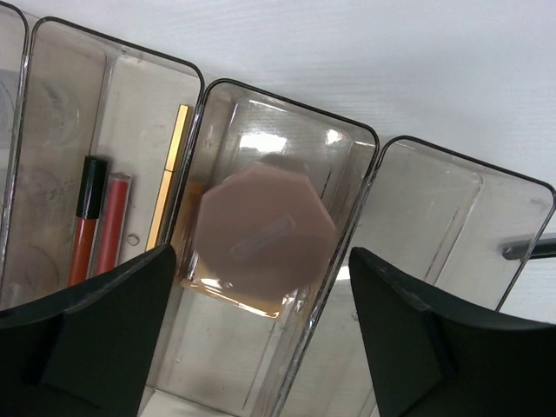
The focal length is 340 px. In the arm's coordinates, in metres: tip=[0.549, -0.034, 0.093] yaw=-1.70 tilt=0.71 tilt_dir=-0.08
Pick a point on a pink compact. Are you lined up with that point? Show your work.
Pink compact: pixel (265, 237)
Spot straight below the gripper: (266, 240)
Gap right in the picture ≈ -0.001 m
Gap up in the picture ≈ 0.001 m
Picture right, in the arm's axes = (cos(yaw), sin(yaw)) = (cos(-1.70), sin(-1.70)) = (-0.129, -0.992)
Picture up, in the arm's axes = (-sin(yaw), cos(yaw)) = (0.992, -0.129)
Move = gap right * picture right + gap up * picture up = -0.001 * (-0.129, -0.992) + 0.001 * (0.992, -0.129) = (0.001, 0.001) m
Goal = tip + move = (0.549, -0.034) + (0.001, 0.001) = (0.550, -0.033) m
Length of the move = sqrt(0.001^2 + 0.001^2) = 0.001 m
Lined up (within 0.02 m)? 0.001 < 0.02, so yes
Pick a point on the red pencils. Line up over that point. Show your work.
Red pencils: pixel (88, 218)
Spot straight below the gripper: (266, 240)
Gap right in the picture ≈ -0.114 m
Gap up in the picture ≈ 0.002 m
Picture right, in the arm's axes = (cos(yaw), sin(yaw)) = (cos(-1.70), sin(-1.70)) = (-0.129, -0.992)
Picture up, in the arm's axes = (-sin(yaw), cos(yaw)) = (0.992, -0.129)
Move = gap right * picture right + gap up * picture up = -0.114 * (-0.129, -0.992) + 0.002 * (0.992, -0.129) = (0.017, 0.113) m
Goal = tip + move = (0.549, -0.034) + (0.017, 0.113) = (0.566, 0.079) m
Length of the move = sqrt(0.017^2 + 0.113^2) = 0.114 m
Lined up before moving (within 0.02 m)? 0.114 >= 0.02, so no
